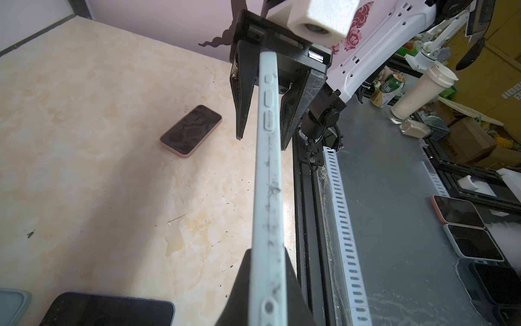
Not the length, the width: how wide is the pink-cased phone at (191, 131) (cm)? approximately 7.8 cm
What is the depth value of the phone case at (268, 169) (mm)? approximately 71 mm
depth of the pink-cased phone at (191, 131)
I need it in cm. approximately 42.3 cm
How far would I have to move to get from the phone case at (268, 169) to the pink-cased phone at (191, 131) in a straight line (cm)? approximately 39.5 cm
